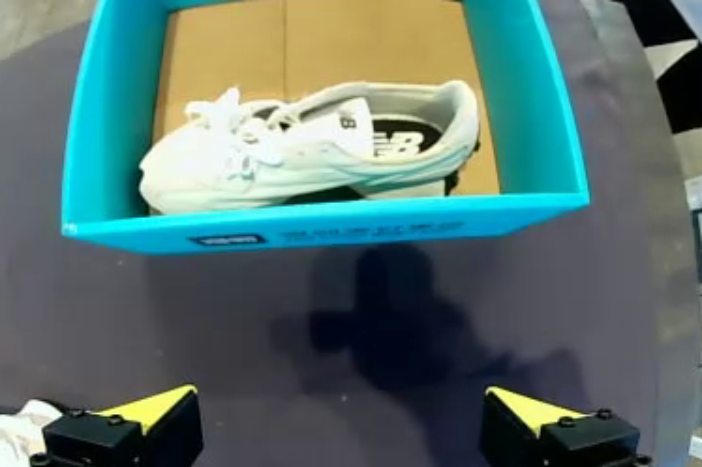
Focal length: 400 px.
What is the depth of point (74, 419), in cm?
7.1
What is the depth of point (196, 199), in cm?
29.9
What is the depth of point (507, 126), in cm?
34.2
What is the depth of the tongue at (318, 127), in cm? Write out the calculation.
Physical span ≈ 6.1 cm
Edges: (289, 127), (372, 127)
Apparent span = 372 − 289 = 83 px
Distance from the camera = focal length × physical span / apparent span = 400 × 6.1 / 83 = 29.4 cm
